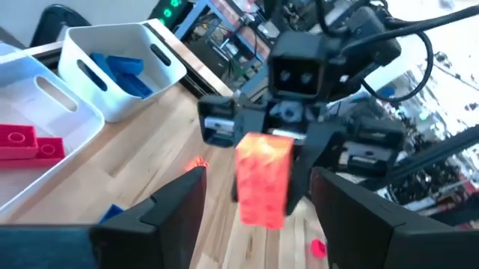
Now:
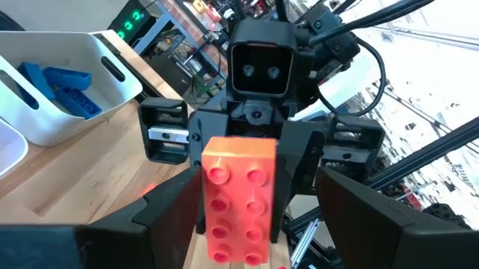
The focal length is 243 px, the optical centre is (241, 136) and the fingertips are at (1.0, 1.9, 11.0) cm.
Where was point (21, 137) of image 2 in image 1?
[99, 114]
